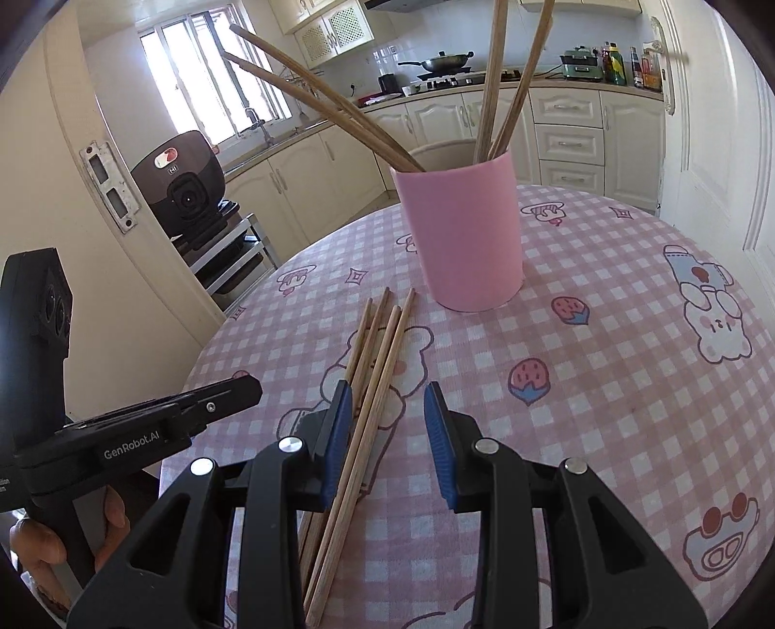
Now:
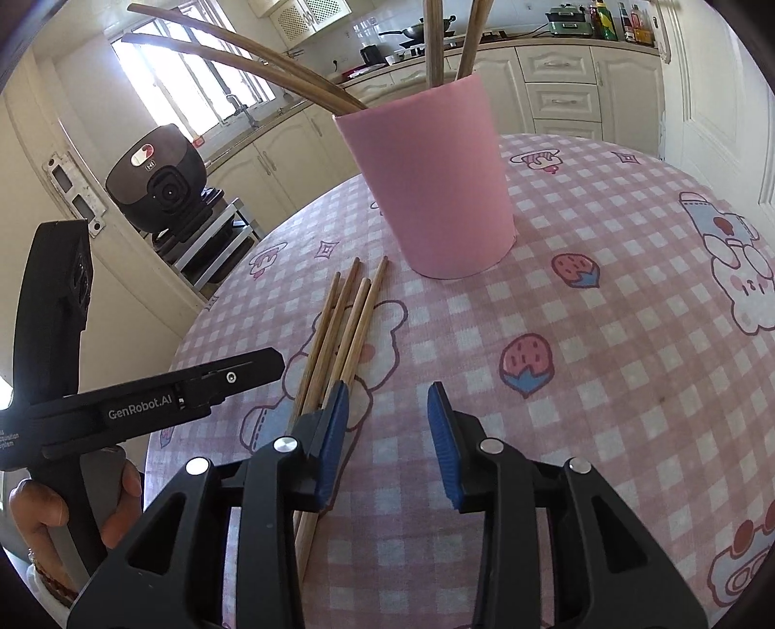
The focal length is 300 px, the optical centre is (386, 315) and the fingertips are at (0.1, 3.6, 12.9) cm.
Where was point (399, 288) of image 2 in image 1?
[426, 316]
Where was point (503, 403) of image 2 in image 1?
[511, 409]
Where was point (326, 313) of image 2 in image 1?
[361, 332]
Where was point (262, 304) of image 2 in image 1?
[294, 319]
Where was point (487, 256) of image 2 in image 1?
[500, 295]
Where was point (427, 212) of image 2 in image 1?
[460, 257]
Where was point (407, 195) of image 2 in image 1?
[442, 242]
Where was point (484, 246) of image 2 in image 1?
[498, 287]
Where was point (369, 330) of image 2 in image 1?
[401, 349]
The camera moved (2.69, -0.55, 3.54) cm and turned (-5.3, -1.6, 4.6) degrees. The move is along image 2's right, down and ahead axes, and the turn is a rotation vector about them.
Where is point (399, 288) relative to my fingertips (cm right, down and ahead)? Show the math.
In image 1: (426, 316)
Lens distortion: small
Corrected for the turn = (426, 316) rotated by (5.3, 1.6, -4.6) degrees = (434, 285)
Parallax in x = 434 - 399 = 35 px
Pixels from centre = 434 - 386 = 48 px
Depth = (focal length * move right - pixels from centre * move ahead) / parallax = (300 * 2.69 - 48 * 3.54) / 35 = (807 - 169.92) / 35 = 637.08 / 35 = 18.2 cm
Right of the camera = (x - centre x) * depth / focal length = (399 - 386) * 18.2 / 300 = 0.8 cm
Down from the camera = (y - centre y) * depth / focal length = (288 - 315) * 18.2 / 300 = -1.6 cm
Offset = (right, down, depth) - fingertips = (0.8, -1.6, 18.2) - (0.1, 3.6, 12.9) = (0.7, -5.2, 5.3) cm
If I closed now, would that point be between the fingertips? no
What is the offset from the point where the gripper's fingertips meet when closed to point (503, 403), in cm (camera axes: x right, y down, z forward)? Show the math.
In image 1: (511, 409)
Lens distortion: large, but it mostly cancels out here
Corrected for the turn = (511, 409) rotated by (5.3, 1.6, -4.6) degrees = (524, 370)
Parallax in y = 370 - 403 = -33 px
Pixels from centre = 370 - 315 = 55 px
Depth = (focal length * move down - pixels from centre * move ahead) / parallax = (300 * (-0.55) - 55 * 3.54) / (-33) = (-165 - 194.7) / (-33) = -359.7 / (-33) = 10.9 cm
Right of the camera ≈ 4.7 cm
Down from the camera ≈ 3.5 cm
Offset = (right, down, depth) - fingertips = (4.7, 3.5, 10.9) - (0.1, 3.6, 12.9) = (4.6, -0.1, -2.0) cm
If I closed now, would that point be between the fingertips? maybe
